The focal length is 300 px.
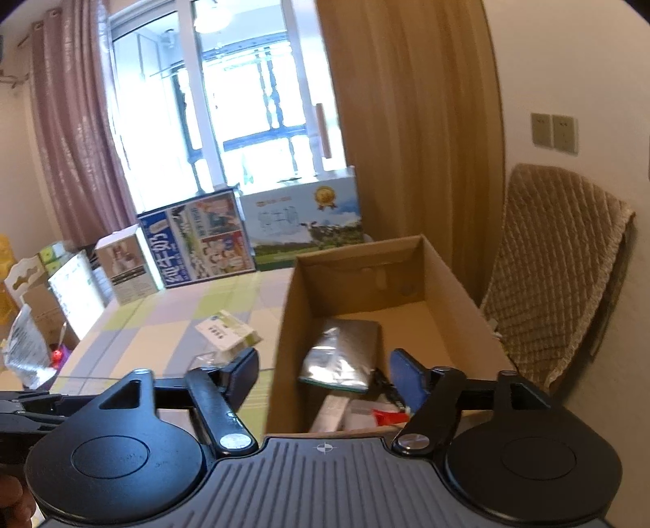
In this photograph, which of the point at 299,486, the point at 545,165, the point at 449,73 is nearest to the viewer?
the point at 299,486

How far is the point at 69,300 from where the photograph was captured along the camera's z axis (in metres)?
1.04

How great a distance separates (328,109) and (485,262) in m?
0.72

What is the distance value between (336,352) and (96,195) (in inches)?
71.32

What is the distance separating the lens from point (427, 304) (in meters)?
0.51

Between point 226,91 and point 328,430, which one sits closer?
point 328,430

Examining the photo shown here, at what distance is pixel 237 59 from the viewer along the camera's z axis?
2.15 meters

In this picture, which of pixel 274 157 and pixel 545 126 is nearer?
pixel 545 126

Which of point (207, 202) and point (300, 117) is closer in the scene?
point (207, 202)

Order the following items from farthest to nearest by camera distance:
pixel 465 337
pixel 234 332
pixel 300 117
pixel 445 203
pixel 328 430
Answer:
pixel 300 117 → pixel 445 203 → pixel 234 332 → pixel 465 337 → pixel 328 430

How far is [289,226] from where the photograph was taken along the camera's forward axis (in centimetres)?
69.5

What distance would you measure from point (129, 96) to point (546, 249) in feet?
9.09

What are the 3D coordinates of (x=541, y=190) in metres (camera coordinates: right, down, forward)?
(0.532, -0.221, 0.580)

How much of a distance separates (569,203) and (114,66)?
225.0 centimetres

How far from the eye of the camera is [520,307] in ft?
2.34

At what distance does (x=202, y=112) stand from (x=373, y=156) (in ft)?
4.32

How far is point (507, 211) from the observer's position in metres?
0.73

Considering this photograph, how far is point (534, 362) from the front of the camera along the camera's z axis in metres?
0.63

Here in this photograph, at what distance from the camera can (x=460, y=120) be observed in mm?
707

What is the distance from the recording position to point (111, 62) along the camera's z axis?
112.7 centimetres

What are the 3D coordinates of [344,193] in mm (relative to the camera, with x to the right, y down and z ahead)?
(46, -190, 647)

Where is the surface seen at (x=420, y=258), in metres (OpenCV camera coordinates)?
(0.160, -0.036, 0.486)

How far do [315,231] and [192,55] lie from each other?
1573mm
